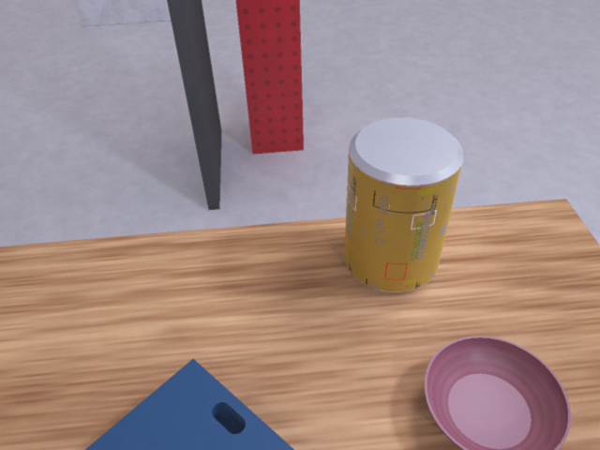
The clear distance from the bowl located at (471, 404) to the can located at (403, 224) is 5.8 cm.
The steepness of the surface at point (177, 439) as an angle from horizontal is 0°.
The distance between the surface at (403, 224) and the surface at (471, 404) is 11.9 cm.
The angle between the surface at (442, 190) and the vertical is 0°.
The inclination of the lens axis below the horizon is 43°.
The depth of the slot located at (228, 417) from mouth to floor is 1.0 cm.
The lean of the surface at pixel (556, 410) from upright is 38°.
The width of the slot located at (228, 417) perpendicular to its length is 1.1 cm.
